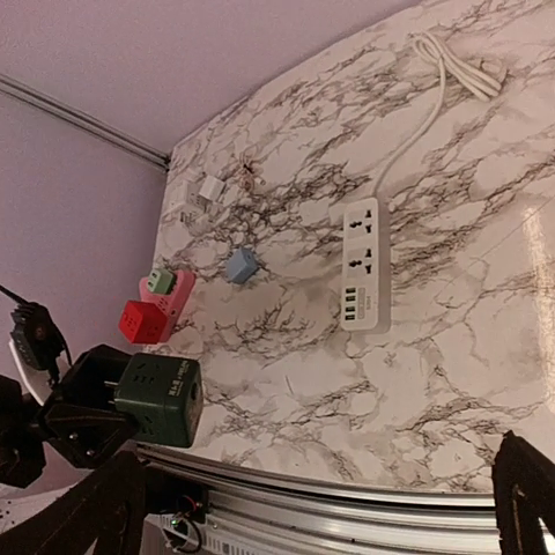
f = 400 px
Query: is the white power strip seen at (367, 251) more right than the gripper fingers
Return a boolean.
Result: true
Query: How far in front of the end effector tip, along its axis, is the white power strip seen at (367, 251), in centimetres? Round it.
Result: 36 cm
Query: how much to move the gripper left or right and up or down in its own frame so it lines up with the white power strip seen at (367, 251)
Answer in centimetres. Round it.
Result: right: 7 cm, then down: 9 cm
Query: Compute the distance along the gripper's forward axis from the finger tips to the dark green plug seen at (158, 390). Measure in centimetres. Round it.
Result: 14 cm
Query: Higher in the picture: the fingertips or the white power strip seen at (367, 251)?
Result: the white power strip seen at (367, 251)
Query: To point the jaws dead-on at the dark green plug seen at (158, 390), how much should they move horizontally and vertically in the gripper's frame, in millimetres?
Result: left: 110 mm, then down: 106 mm
